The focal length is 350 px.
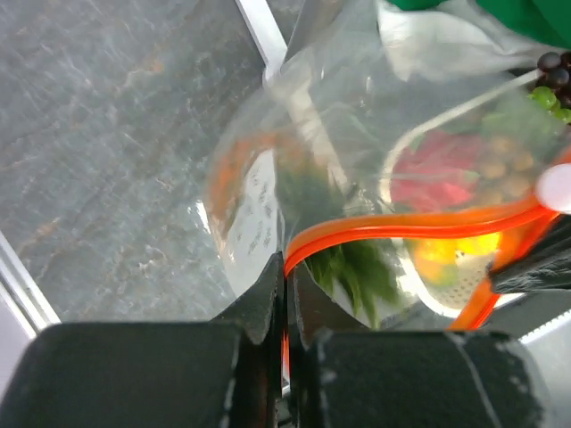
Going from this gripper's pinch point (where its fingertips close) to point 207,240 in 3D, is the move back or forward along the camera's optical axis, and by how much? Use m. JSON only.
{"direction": "forward", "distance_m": 0.308}

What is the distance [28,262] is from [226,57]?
1.169ft

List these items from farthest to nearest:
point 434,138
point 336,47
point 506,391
point 336,47
point 434,138
point 506,391

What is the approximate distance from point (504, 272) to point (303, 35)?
38.2 cm

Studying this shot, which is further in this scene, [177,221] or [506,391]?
[177,221]

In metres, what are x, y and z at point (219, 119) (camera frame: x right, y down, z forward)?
(-0.090, -0.121, 0.440)

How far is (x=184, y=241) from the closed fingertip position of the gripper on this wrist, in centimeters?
33.3

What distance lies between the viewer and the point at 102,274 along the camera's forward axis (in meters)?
0.45

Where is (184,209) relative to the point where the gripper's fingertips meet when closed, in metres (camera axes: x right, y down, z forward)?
(-0.135, -0.026, 0.299)

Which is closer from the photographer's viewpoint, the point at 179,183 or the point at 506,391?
the point at 506,391

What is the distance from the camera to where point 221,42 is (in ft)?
1.41

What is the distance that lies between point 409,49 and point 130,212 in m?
0.40

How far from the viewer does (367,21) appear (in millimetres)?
437

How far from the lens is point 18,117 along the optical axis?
41.1cm

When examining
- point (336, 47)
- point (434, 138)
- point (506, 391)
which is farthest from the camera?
point (336, 47)

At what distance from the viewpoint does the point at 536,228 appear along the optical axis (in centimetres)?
15.9

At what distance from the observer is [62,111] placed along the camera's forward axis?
16.37 inches

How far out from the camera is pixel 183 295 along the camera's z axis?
0.46 m

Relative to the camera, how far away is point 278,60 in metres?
0.42

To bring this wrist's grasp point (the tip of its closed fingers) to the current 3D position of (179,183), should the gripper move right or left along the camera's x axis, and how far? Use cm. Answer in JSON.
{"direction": "left", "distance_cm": 13.9}

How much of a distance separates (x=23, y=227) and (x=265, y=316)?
473mm

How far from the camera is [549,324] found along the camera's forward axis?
53.3 cm

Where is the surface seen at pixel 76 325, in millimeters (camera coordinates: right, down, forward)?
(-21, 11, 34)

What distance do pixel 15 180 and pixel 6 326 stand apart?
0.19m

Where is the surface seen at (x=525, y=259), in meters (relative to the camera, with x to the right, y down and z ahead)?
(0.108, 0.020, 0.159)

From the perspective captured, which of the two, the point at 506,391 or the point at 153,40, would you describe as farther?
the point at 153,40

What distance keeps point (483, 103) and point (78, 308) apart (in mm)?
554
